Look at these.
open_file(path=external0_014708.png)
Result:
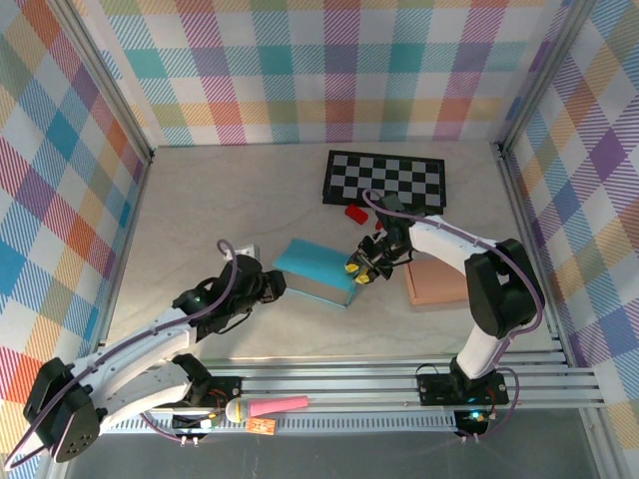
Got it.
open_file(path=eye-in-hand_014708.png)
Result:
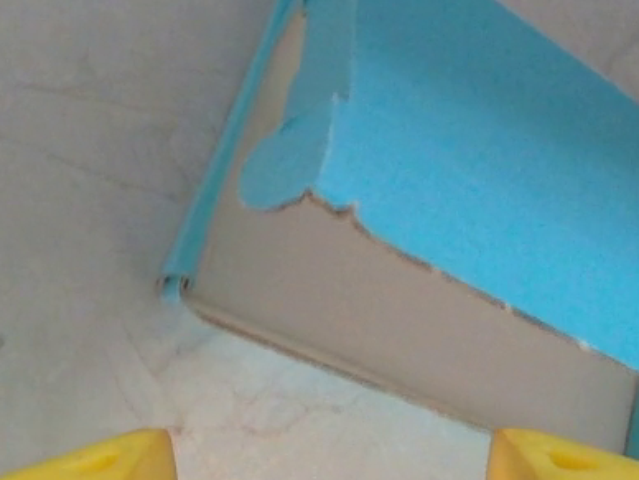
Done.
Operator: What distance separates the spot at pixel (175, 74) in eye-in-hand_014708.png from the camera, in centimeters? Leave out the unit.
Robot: 20.2
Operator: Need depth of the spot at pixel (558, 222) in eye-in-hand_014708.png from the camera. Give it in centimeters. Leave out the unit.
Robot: 14.5
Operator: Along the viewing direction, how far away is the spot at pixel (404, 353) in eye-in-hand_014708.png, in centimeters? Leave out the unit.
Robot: 22.0
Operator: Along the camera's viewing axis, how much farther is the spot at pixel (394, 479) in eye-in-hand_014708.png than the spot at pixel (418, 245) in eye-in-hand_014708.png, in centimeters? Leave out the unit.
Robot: 10.2
